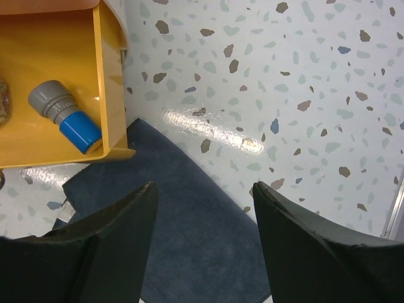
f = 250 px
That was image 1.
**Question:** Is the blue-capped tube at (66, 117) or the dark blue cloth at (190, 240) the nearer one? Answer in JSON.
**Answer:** {"value": "blue-capped tube"}

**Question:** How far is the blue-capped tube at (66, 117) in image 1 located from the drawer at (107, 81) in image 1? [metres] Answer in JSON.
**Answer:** {"value_m": 0.069}

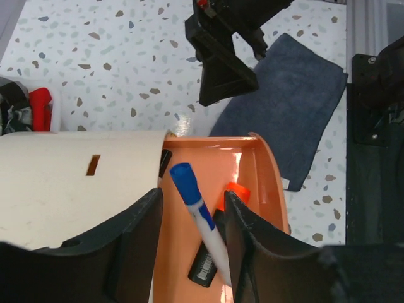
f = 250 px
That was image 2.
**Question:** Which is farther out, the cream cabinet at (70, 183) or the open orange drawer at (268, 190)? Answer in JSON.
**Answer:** {"value": "open orange drawer"}

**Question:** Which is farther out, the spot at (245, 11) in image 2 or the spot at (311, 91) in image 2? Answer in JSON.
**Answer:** {"value": "spot at (311, 91) in image 2"}

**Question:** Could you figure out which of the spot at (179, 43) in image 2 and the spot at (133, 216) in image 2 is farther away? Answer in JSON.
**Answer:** {"value": "spot at (179, 43) in image 2"}

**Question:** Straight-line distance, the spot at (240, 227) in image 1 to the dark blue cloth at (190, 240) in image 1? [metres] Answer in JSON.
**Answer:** {"value_m": 0.070}

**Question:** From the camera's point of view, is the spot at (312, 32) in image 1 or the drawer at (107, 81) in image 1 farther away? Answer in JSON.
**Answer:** {"value": "spot at (312, 32) in image 1"}

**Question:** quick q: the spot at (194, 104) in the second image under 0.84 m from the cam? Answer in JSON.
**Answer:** {"value": true}

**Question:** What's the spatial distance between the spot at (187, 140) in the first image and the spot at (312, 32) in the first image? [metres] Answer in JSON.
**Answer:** {"value_m": 0.241}

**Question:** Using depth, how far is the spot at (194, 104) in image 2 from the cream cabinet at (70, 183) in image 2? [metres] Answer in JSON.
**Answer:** {"value_m": 0.323}

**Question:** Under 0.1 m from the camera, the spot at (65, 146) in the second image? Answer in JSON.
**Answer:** {"value": false}

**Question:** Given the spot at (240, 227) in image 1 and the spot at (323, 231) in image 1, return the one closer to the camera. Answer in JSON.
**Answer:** {"value": "spot at (323, 231) in image 1"}

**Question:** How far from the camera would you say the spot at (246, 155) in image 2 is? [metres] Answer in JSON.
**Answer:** {"value_m": 0.276}

